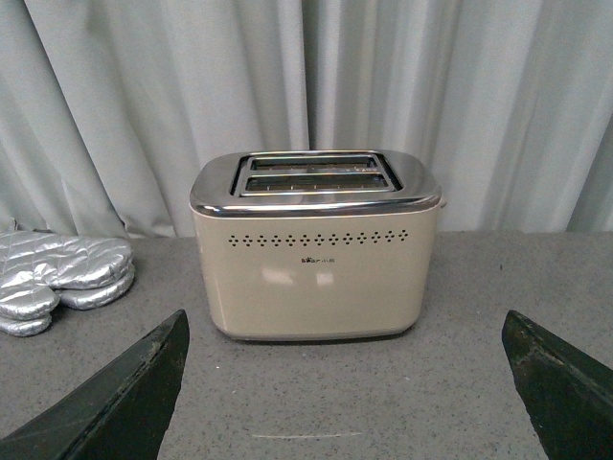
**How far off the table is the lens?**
13.2 inches

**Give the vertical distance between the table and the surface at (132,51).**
11.4 inches

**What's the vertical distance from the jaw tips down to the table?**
10.4 inches

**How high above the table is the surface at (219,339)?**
0.0 inches

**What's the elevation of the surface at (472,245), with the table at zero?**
0.0 inches

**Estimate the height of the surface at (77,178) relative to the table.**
4.7 inches

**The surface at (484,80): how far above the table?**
9.6 inches

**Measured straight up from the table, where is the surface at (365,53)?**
11.0 inches

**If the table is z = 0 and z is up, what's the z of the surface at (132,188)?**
3.9 inches

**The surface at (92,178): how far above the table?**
4.6 inches

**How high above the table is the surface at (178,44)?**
11.7 inches

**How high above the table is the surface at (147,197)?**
3.1 inches

